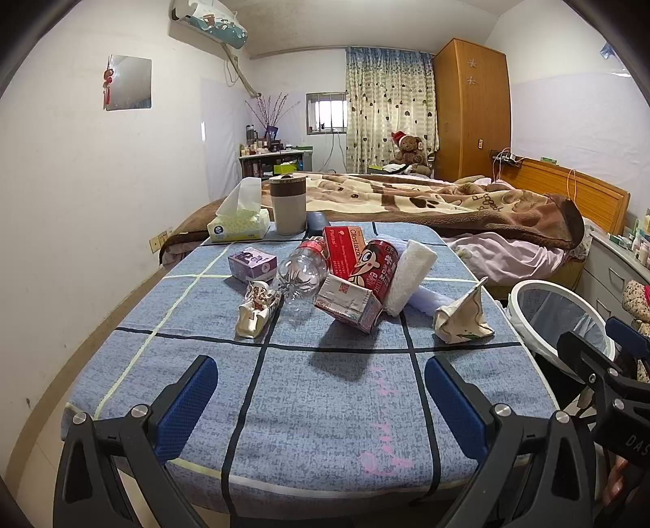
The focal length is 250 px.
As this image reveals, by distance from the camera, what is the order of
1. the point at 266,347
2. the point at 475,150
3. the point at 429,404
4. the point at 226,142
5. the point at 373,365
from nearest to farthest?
the point at 429,404 → the point at 373,365 → the point at 266,347 → the point at 475,150 → the point at 226,142

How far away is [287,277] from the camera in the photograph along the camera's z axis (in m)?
0.342

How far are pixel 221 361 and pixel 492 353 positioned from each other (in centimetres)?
31.0

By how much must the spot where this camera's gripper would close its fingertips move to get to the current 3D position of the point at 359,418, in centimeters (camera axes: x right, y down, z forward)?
(3.2, 7.8, 5.8)

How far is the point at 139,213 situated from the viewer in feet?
3.835

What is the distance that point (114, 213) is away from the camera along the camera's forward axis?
3.181 feet

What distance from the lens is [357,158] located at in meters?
2.557

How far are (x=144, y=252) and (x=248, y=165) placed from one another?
1644 millimetres

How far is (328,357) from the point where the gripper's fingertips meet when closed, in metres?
0.130

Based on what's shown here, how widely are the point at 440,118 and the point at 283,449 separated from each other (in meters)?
2.987

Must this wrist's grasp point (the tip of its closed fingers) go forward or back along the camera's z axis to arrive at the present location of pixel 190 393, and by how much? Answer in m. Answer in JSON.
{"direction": "back", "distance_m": 0.052}

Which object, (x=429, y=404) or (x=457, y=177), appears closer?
(x=429, y=404)

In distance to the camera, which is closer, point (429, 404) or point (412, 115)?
point (429, 404)

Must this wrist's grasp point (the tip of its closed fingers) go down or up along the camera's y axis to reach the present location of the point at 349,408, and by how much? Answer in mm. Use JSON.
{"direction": "down", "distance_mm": 73}

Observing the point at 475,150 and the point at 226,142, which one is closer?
the point at 475,150

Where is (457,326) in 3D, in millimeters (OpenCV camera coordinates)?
(154, 48, 254)

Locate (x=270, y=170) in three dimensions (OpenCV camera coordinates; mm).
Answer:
(-565, -1244, 2478)

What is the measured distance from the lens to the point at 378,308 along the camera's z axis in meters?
0.270

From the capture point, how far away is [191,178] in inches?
64.41

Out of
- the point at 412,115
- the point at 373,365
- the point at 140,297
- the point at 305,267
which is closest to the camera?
the point at 373,365

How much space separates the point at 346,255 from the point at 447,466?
294 millimetres

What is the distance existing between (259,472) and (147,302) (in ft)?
1.096

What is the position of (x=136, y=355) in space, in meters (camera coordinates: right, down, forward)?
(-0.236, 0.090, 0.244)

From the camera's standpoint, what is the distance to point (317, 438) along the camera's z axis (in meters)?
0.173

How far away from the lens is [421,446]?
0.158 metres

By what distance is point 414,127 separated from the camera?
7.493 ft

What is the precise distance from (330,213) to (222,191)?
66.49 inches
